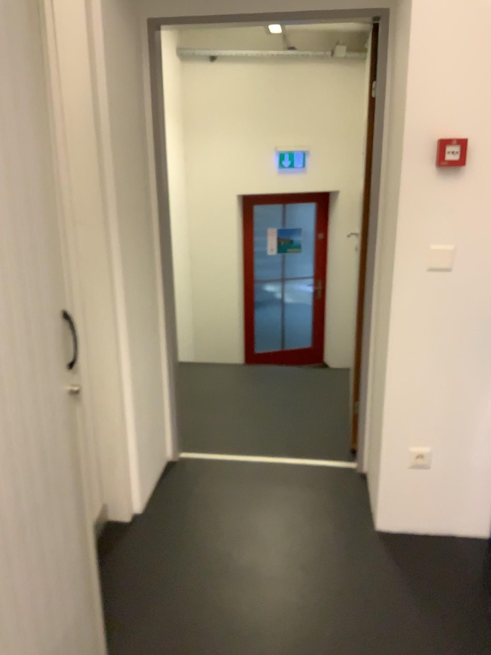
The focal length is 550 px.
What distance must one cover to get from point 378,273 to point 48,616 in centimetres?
170

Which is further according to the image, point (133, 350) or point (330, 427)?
point (330, 427)

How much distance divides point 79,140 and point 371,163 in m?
1.18

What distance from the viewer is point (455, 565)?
2.08 m

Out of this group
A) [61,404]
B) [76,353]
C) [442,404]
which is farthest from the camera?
[442,404]

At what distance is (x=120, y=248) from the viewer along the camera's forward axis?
6.98 feet

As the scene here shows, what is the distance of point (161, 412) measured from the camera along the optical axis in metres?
2.68

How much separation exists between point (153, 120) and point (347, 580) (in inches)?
75.9

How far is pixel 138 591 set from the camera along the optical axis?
1.97 meters

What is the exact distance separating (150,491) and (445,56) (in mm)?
2110

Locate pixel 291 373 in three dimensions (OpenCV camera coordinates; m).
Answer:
(0.34, 0.38, 3.91)

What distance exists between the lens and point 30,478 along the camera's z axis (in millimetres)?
1171

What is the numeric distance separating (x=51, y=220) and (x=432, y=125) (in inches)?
50.2

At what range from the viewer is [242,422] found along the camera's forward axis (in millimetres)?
3207

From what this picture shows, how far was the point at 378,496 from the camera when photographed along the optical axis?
226 cm

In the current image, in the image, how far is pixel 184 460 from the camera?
2.78m

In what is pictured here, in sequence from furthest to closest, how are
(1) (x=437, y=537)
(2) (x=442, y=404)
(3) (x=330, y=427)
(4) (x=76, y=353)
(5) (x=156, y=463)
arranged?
(3) (x=330, y=427), (5) (x=156, y=463), (1) (x=437, y=537), (2) (x=442, y=404), (4) (x=76, y=353)

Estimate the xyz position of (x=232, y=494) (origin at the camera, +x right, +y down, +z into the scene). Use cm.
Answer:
(-5, 80, 253)

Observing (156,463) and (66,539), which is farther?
(156,463)

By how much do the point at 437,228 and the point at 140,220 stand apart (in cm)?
117

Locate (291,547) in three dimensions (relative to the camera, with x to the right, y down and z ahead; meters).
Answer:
(0.19, 0.91, 2.19)

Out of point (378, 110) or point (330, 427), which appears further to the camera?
point (330, 427)

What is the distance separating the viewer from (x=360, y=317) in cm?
260
